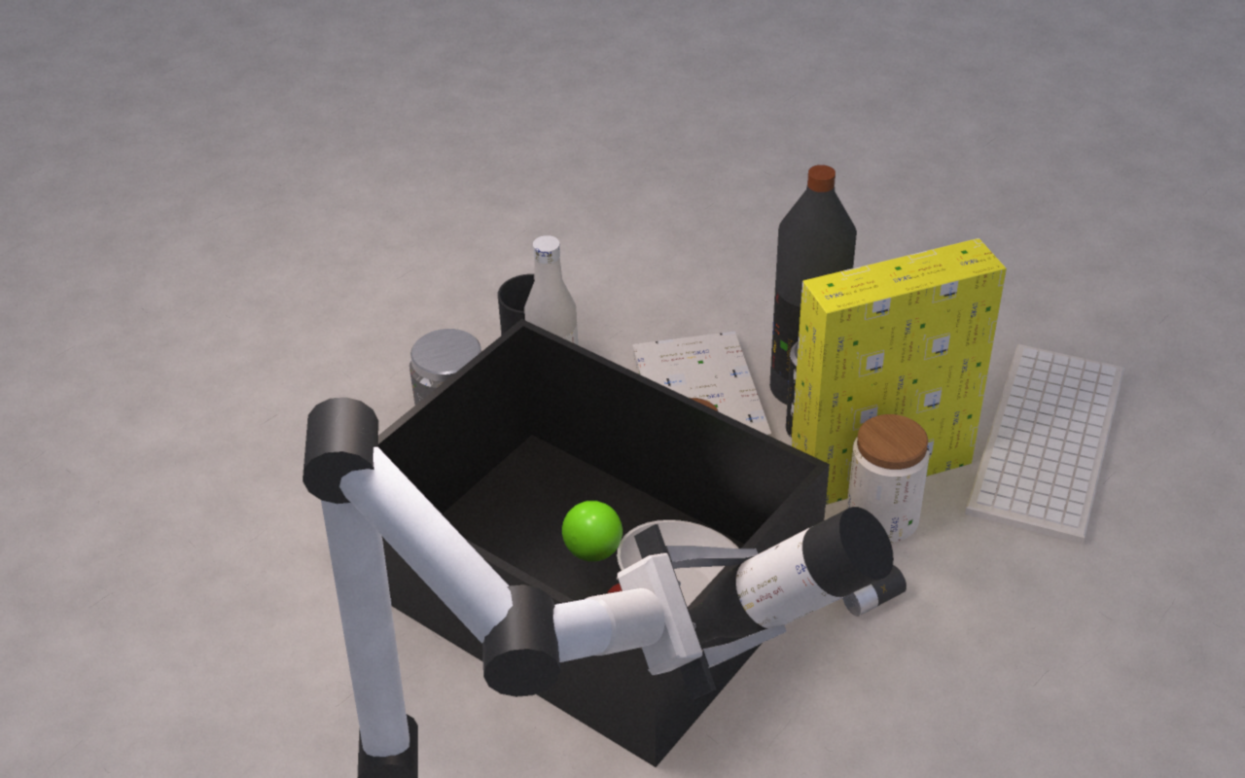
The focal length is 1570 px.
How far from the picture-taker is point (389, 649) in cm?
126.2

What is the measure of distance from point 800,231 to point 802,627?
43.4 centimetres

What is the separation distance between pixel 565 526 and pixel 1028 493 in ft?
1.730

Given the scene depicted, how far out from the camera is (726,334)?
1.969m

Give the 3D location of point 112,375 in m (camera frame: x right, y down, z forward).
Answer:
(-0.637, -0.016, 1.958)

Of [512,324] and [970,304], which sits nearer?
[970,304]

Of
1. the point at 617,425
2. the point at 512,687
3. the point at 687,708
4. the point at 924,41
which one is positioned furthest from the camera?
the point at 924,41

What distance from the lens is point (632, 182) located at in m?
2.253

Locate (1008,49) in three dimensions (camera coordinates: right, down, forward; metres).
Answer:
(0.618, -0.545, 2.513)

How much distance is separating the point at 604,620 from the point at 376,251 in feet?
3.689

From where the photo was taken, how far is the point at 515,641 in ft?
3.475

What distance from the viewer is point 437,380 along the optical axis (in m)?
1.780

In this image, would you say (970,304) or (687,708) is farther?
(970,304)

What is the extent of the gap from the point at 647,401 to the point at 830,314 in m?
0.230

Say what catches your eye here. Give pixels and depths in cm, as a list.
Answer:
- box (897, 354): 164.7 cm
- jar (890, 473): 164.7 cm

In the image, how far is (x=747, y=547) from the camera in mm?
1492

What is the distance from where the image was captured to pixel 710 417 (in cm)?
163.4

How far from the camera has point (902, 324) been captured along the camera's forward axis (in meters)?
1.620
